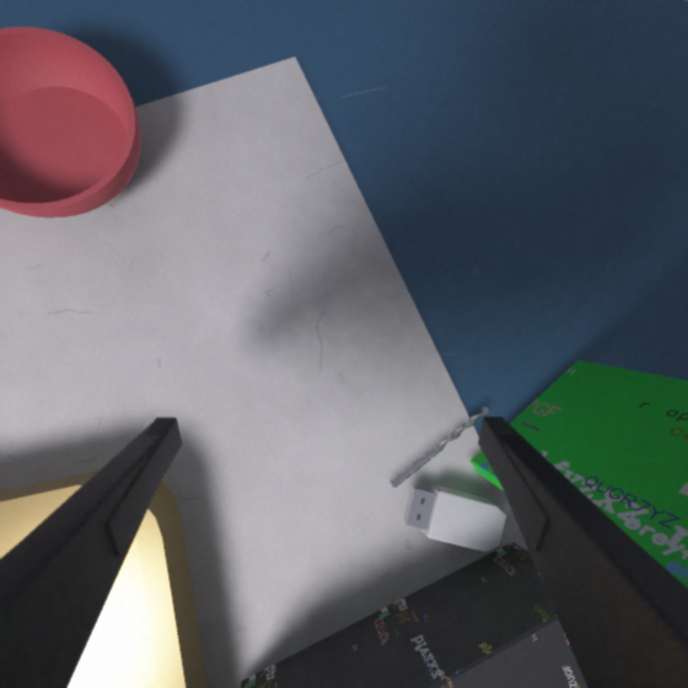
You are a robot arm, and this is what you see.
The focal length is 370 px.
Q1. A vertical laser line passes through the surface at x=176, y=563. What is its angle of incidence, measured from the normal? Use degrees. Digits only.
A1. 90

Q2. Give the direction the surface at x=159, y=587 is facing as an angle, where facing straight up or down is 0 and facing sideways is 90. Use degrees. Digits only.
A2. 0

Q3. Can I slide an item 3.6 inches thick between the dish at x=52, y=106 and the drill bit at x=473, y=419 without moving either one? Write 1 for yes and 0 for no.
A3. 1

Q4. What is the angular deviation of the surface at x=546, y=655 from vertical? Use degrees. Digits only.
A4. 90

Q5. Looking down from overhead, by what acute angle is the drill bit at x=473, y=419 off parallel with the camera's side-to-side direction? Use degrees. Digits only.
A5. 35

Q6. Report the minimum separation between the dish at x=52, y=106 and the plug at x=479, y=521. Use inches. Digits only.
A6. 6.1

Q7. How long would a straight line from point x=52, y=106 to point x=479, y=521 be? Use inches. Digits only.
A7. 8.9

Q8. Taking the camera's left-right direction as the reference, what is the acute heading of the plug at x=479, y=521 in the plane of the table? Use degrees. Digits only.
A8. 17

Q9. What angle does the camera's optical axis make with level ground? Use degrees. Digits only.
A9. 80

